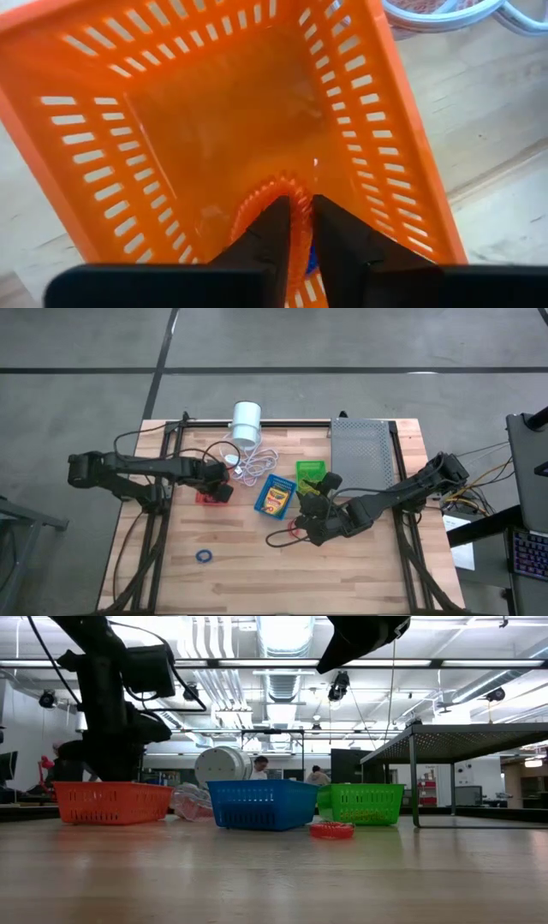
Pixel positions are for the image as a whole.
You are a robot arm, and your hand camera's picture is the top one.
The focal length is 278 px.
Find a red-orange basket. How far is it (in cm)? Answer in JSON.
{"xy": [103, 162], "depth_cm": 10.1}
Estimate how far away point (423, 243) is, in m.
0.106
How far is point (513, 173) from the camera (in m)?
0.155
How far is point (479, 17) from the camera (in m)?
0.084
